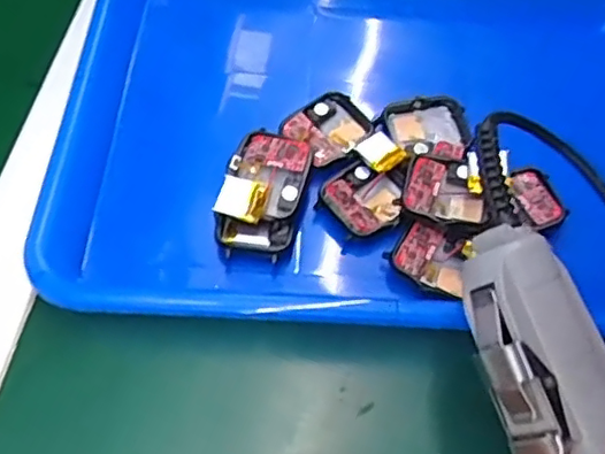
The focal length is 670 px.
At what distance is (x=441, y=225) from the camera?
1.057 feet

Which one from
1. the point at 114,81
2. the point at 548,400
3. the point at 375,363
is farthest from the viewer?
the point at 114,81

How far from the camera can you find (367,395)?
0.298m

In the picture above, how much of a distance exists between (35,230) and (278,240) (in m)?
0.110

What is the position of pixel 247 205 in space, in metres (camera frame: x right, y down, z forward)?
(-0.025, -0.010, 0.314)

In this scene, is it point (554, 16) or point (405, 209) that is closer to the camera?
point (405, 209)

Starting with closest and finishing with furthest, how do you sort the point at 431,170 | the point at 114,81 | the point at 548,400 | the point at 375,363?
the point at 548,400 < the point at 375,363 < the point at 431,170 < the point at 114,81

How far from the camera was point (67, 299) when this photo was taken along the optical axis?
11.42 inches

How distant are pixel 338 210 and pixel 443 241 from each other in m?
0.052

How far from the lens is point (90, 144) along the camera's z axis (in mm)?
340

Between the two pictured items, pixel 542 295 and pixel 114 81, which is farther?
pixel 114 81

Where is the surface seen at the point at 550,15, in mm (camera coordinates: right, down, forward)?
(157, -134, 429)

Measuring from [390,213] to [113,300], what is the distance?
0.136 m

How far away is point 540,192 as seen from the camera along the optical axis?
0.335 meters

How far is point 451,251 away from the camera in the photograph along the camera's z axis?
32.3 centimetres

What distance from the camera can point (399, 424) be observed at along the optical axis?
0.955ft

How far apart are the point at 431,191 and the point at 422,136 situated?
1.91 inches

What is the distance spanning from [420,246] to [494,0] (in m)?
0.191

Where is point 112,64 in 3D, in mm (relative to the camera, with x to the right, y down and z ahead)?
(-105, -89, 373)

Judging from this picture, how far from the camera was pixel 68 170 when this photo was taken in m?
0.321

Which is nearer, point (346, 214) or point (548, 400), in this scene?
point (548, 400)

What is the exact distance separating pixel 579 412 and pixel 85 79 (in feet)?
0.907

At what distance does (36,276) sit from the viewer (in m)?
0.293
